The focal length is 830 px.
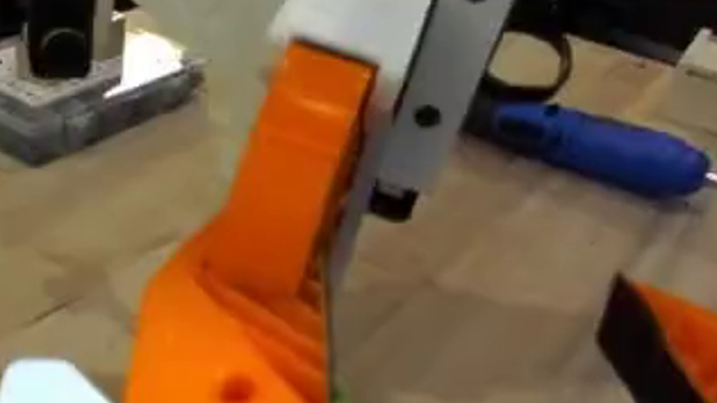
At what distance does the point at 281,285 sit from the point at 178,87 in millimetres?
534

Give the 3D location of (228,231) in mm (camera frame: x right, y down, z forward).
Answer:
(-25, 6, 161)

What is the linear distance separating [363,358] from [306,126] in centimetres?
29.9

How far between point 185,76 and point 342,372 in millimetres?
334

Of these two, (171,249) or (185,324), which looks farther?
(171,249)

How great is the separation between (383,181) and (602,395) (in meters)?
0.254

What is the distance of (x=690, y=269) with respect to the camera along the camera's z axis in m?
0.587

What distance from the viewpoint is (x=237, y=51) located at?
281 millimetres

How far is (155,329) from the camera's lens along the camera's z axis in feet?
0.487

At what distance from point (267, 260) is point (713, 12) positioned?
174.6 centimetres

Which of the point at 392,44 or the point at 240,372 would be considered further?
the point at 392,44

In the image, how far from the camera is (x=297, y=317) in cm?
15.9

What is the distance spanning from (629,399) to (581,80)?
1.562 feet

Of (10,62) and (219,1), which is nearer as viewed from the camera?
(219,1)

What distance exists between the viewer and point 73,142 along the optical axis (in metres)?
0.579

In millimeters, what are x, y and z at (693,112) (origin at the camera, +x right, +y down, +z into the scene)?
(294, -77, 809)

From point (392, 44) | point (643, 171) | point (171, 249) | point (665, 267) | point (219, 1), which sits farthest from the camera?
point (643, 171)

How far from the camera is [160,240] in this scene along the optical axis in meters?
0.505

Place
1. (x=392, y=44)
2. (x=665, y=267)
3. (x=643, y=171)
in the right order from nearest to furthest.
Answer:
(x=392, y=44), (x=665, y=267), (x=643, y=171)

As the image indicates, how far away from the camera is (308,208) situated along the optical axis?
0.528 ft

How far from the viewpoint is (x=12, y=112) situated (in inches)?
22.01

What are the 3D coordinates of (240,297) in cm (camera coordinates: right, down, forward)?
(-2.3, 1.8, 15.8)

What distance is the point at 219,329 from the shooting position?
0.151 meters
